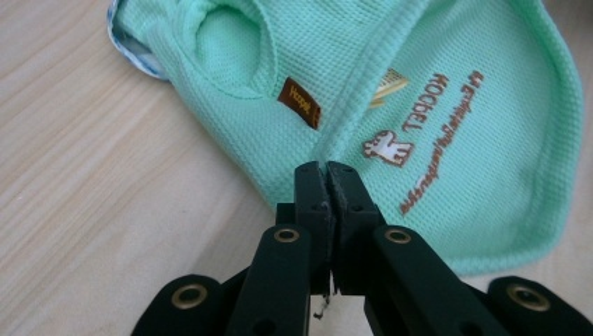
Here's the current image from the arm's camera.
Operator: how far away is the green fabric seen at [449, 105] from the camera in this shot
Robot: Approximately 14.7 cm.
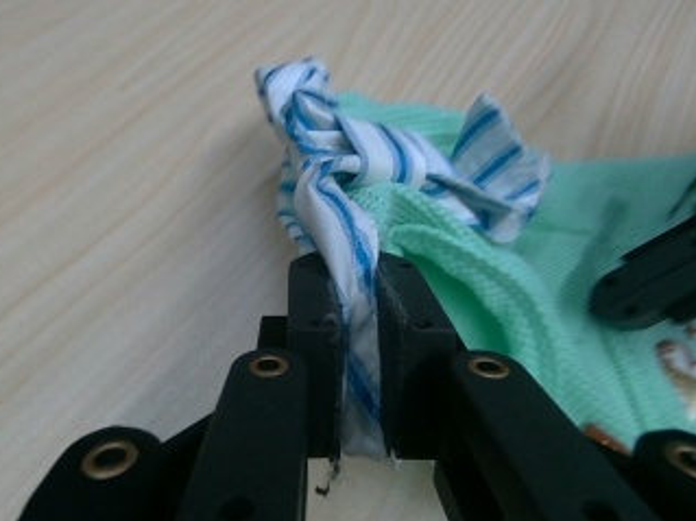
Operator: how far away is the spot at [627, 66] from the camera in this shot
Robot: Approximately 26.1 cm.
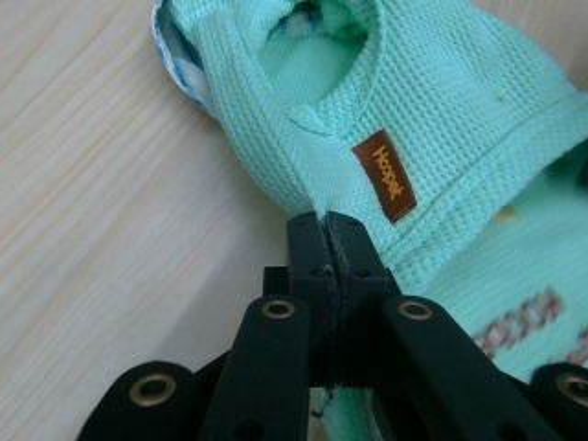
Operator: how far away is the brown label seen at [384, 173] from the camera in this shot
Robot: Approximately 12.2 cm.
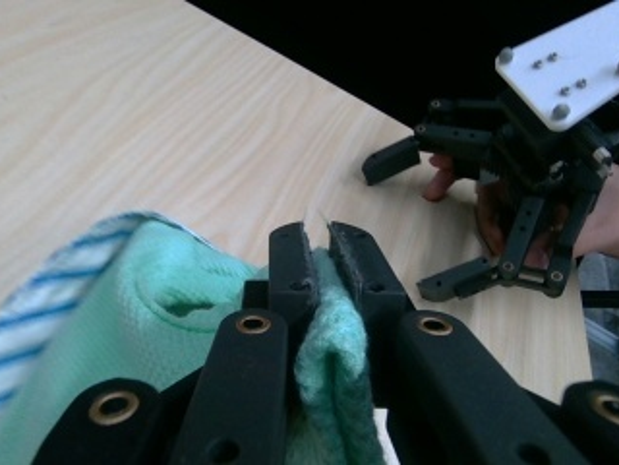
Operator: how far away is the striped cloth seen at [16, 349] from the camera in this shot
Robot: Approximately 15.4 cm.
